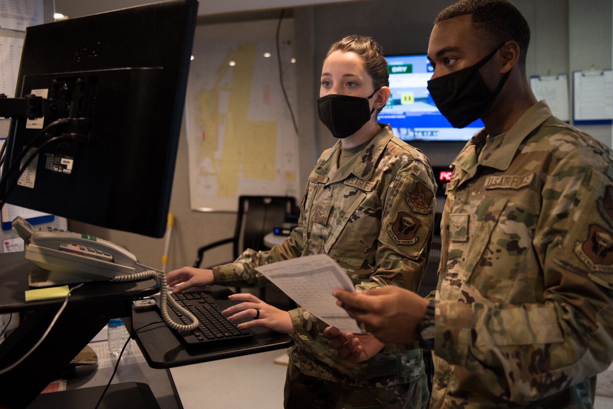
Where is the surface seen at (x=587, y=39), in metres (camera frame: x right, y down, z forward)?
(1.76, -1.03, 3.12)

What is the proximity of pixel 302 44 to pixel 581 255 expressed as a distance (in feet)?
11.0

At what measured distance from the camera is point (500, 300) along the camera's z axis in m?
0.88

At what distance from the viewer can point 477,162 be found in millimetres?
1027

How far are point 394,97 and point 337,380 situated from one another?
8.68 ft

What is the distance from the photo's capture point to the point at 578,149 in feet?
2.67

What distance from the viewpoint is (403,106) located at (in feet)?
11.7

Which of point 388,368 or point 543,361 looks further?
point 388,368

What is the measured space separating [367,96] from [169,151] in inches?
28.9

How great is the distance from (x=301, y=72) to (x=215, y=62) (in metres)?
0.85

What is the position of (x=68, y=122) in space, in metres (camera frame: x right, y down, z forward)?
(-0.46, -0.16, 0.97)

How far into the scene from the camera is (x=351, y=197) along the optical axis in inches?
53.4

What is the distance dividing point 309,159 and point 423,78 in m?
1.05

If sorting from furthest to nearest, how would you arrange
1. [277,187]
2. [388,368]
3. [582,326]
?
[277,187]
[388,368]
[582,326]

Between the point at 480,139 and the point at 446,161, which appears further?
the point at 446,161

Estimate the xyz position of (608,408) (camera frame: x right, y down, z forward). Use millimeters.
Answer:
(1613, 1090, 2666)

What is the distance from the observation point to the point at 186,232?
4.48 metres

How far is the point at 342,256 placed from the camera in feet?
4.35

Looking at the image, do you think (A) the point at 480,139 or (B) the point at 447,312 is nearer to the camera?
(B) the point at 447,312

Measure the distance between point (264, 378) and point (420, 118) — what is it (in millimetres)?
2043

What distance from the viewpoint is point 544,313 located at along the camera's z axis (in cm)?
76

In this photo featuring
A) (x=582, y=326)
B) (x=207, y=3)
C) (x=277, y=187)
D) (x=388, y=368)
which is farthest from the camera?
(x=277, y=187)

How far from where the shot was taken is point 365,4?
12.0 feet
